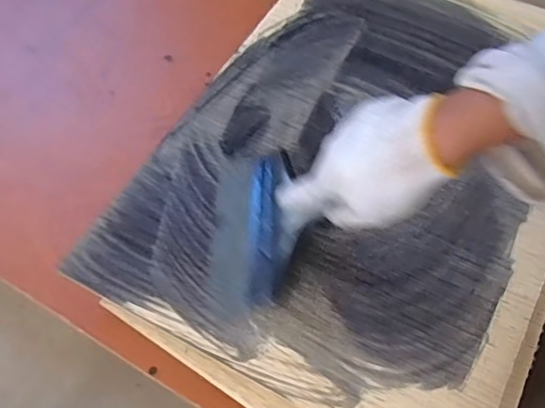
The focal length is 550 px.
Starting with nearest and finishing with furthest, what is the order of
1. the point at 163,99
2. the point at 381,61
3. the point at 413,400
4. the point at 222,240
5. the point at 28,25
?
the point at 413,400 → the point at 222,240 → the point at 381,61 → the point at 163,99 → the point at 28,25

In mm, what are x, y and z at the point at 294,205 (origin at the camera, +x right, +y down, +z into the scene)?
(21, 1, 499)

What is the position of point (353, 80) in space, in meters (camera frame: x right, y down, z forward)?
(0.096, -0.145, 0.641)

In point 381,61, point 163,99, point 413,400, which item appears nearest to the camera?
point 413,400

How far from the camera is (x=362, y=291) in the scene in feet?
1.71

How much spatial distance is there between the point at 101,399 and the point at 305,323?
0.28 metres

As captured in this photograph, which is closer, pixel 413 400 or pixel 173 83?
pixel 413 400

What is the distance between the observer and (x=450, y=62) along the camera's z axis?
0.64 m

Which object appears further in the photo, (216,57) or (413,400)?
(216,57)

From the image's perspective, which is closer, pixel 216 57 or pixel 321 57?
pixel 321 57

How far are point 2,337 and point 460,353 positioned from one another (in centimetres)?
53.4

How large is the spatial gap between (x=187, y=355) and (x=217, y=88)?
30.7cm

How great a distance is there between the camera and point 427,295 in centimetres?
50.9

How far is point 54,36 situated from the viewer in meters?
0.80

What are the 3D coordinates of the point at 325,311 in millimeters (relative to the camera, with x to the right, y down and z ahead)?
(51, 100, 516)

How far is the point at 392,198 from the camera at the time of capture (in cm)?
40.0

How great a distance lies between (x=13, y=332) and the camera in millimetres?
705

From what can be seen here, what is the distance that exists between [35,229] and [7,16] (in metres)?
0.35

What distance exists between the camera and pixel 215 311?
529 mm

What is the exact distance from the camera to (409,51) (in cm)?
65.8

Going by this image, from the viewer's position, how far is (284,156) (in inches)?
21.93

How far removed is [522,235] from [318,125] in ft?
0.82

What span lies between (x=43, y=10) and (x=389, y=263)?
0.62m
